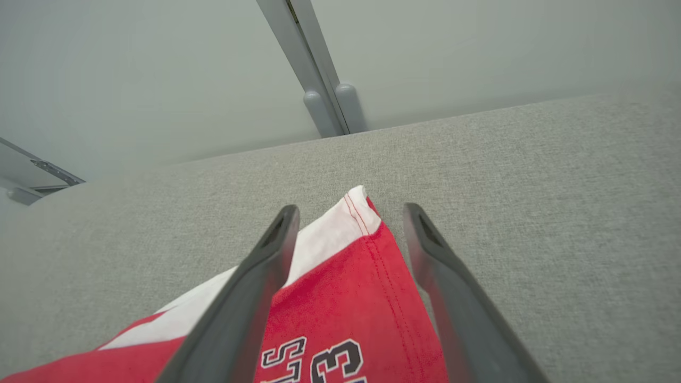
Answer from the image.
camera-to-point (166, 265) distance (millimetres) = 223
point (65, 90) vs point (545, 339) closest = point (545, 339)
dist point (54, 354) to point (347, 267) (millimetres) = 266
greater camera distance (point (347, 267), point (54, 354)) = point (54, 354)
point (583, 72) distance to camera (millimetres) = 427
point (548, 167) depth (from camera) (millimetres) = 192
